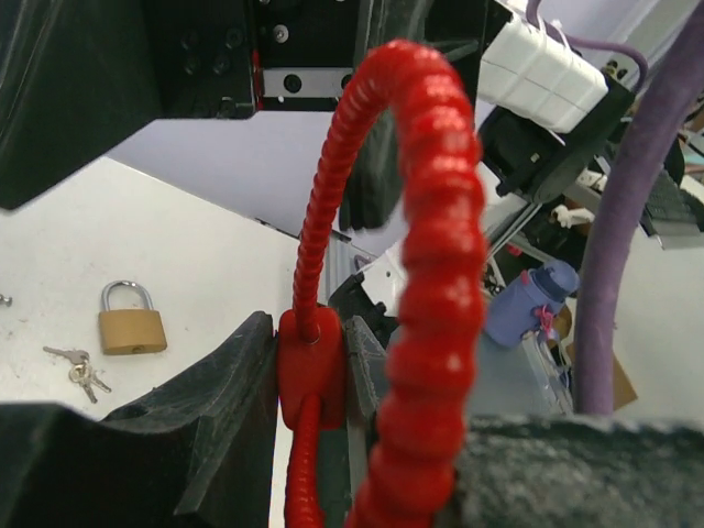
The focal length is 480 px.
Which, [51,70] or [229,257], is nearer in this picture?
[51,70]

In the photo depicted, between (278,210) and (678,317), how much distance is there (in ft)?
7.165

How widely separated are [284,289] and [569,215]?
106.1 centimetres

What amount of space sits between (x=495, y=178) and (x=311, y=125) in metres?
0.377

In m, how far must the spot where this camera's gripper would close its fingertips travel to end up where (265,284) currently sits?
0.571

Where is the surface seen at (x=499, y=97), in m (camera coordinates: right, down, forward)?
(0.106, -0.120, 0.348)

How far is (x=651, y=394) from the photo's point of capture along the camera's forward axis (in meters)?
2.211

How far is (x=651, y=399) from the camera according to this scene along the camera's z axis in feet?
7.225

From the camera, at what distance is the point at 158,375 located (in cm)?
51.0

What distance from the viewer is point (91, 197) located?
637mm

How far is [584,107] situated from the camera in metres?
0.403

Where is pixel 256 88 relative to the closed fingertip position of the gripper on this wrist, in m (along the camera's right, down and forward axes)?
(-0.019, -0.078, 0.010)

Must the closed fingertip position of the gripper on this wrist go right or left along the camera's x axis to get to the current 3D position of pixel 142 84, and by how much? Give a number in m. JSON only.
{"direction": "left", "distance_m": 0.054}

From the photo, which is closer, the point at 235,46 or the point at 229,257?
the point at 235,46

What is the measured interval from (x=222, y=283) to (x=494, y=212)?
376 millimetres

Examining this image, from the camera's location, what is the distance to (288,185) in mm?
827

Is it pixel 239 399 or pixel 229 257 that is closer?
pixel 239 399

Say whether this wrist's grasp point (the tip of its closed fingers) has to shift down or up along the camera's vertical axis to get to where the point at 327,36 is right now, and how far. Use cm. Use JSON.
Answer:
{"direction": "up", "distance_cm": 9.4}

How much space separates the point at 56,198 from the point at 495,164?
1.787 ft

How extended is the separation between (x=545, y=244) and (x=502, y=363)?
0.749m

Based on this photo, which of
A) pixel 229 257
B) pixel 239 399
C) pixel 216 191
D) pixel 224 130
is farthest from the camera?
pixel 216 191

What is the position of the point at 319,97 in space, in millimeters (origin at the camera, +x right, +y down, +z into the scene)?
(-11, -58, 165)

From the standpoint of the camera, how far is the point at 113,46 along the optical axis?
134 mm

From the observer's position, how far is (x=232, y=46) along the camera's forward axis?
0.150 m

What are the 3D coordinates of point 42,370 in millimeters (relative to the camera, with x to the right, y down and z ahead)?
(-304, 104, 446)

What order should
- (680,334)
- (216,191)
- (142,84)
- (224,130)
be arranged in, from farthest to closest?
(680,334)
(216,191)
(224,130)
(142,84)

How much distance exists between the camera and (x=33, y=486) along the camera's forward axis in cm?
3.0
